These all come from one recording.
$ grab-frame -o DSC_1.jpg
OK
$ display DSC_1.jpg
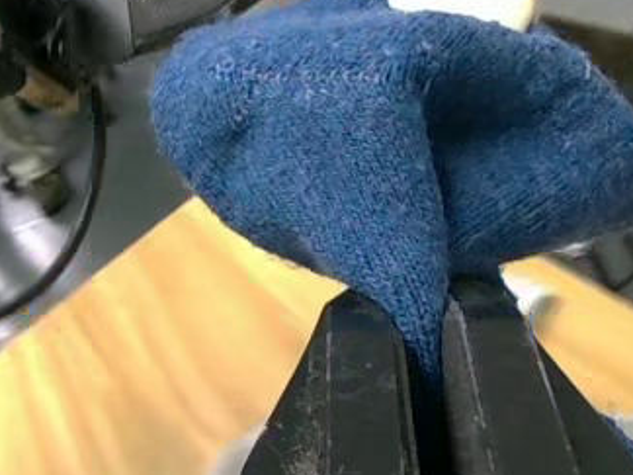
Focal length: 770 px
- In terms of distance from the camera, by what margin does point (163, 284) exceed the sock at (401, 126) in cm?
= 44.1
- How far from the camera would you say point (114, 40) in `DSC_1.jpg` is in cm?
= 18.6
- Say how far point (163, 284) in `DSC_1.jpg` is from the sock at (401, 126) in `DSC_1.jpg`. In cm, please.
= 45.9
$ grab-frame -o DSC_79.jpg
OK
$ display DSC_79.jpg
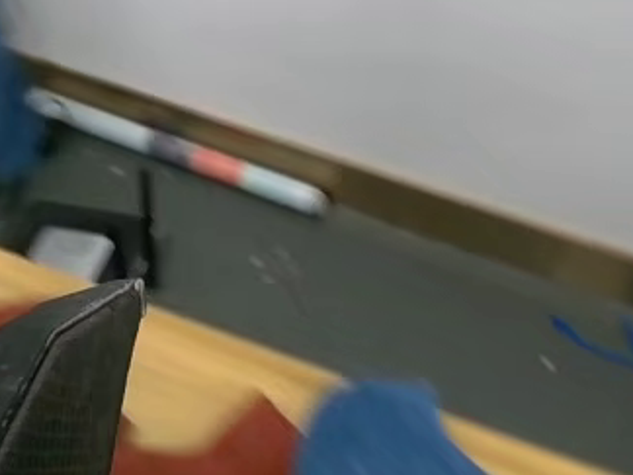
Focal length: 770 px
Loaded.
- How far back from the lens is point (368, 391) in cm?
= 31.9
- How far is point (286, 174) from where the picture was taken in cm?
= 136.3
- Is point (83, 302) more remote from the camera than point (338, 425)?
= no
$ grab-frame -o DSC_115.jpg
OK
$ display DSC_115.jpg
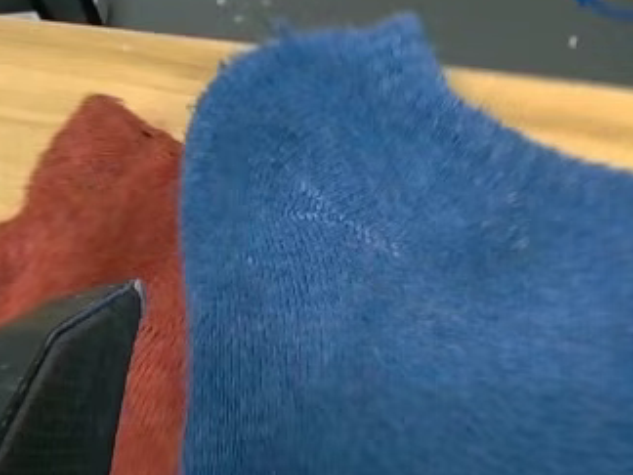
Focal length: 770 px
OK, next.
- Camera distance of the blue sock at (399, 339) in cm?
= 14.5
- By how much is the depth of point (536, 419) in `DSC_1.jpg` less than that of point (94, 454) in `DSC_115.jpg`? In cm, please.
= 2.1
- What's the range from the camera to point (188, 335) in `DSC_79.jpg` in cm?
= 34.5
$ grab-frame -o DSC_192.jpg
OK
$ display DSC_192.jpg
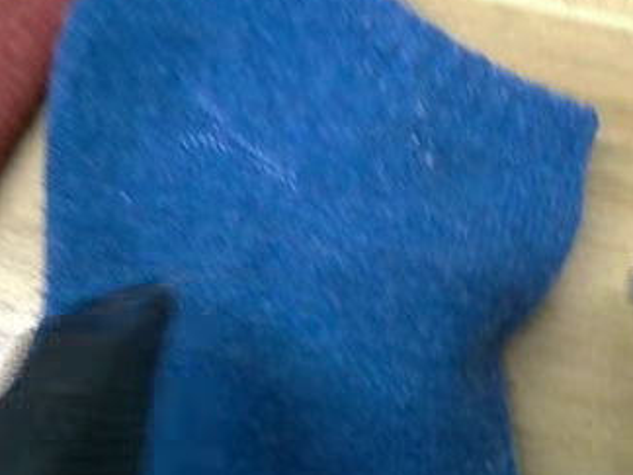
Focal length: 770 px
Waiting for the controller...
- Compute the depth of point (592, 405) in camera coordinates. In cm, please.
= 11.7
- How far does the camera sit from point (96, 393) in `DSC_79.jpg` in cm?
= 8.8
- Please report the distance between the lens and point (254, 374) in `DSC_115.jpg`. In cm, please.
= 14.6
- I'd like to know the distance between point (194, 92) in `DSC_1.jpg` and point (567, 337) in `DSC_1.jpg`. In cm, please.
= 27.9
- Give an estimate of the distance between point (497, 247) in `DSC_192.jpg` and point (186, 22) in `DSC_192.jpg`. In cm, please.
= 6.8
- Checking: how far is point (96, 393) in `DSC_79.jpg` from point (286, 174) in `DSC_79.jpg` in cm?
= 128.2
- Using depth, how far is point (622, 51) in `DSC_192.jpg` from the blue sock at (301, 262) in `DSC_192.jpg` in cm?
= 7.5
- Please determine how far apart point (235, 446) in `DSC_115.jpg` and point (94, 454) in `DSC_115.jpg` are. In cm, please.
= 5.6
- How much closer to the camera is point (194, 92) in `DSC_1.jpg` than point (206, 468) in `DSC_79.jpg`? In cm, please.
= 19.5
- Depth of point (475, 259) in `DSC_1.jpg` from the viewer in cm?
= 9.6
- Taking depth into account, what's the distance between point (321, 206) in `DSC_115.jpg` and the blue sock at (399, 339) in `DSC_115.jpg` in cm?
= 3.4
